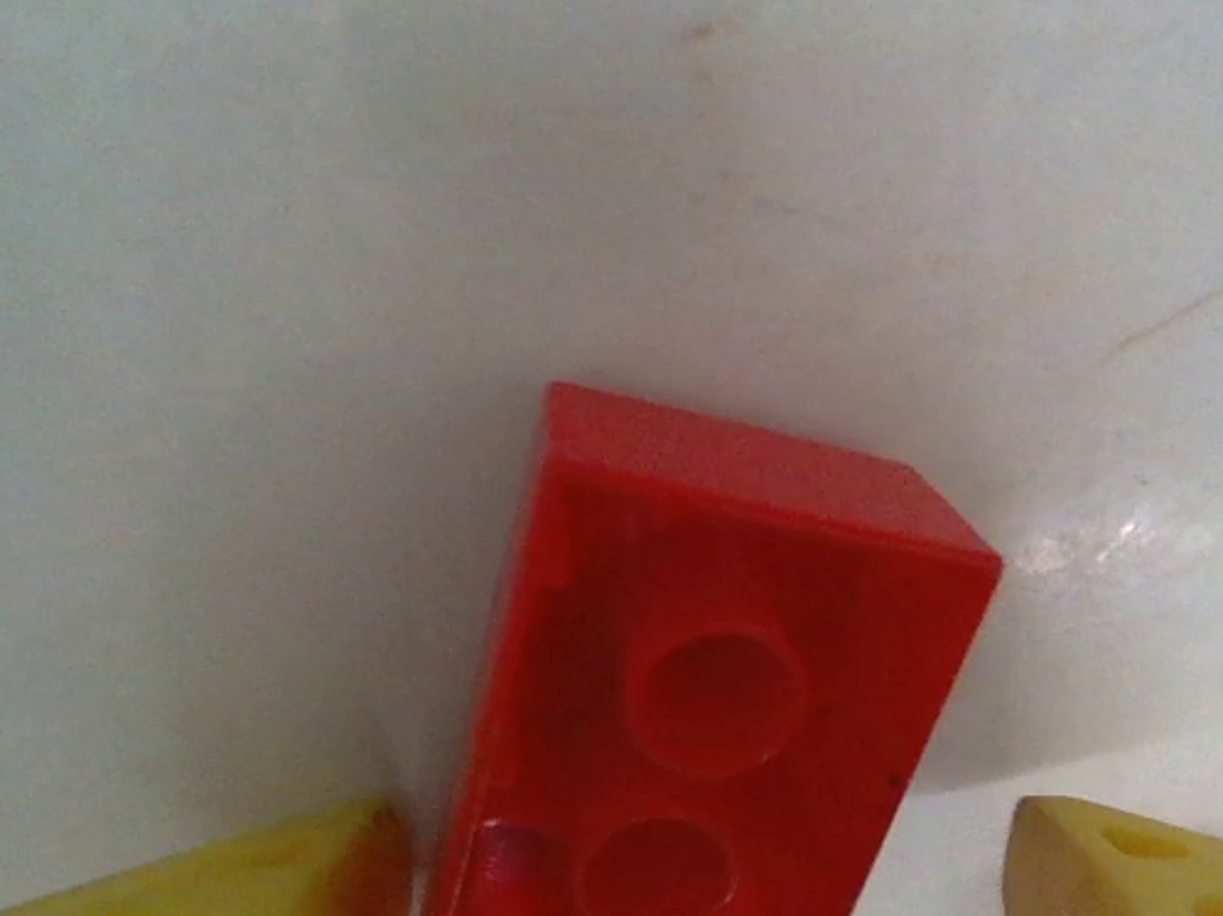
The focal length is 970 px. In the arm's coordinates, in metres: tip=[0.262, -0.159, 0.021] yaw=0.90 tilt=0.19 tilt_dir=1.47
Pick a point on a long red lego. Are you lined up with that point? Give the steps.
Long red lego: at (710, 787)
Going straight down, the gripper lands at: (705, 849)
Gap right in the image ~ -0.002 m
Gap up in the image ~ 0.020 m
Image right, in the arm's axes = (cos(yaw), sin(yaw)) = (cos(0.90), sin(0.90)) = (0.622, 0.783)
Image up, in the arm's axes = (-sin(yaw), cos(yaw)) = (-0.783, 0.622)
Move = gap right * image right + gap up * image up = -0.002 * (0.622, 0.783) + 0.020 * (-0.783, 0.622) = (-0.017, 0.011) m
Target = tip + move = (0.262, -0.159) + (-0.017, 0.011) = (0.245, -0.148) m
Length of the move = sqrt((-0.017)**2 + 0.011**2) = 0.02025 m
Lined up (within 0.02 m)? 0.02025 >= 0.02, so no
